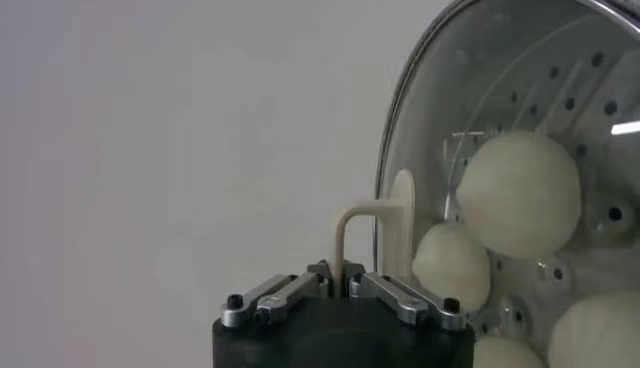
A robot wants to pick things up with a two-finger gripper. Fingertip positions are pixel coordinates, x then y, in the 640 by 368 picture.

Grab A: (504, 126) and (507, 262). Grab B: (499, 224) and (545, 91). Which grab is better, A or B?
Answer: A

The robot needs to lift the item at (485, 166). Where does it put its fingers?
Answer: [[514, 264], [518, 123]]

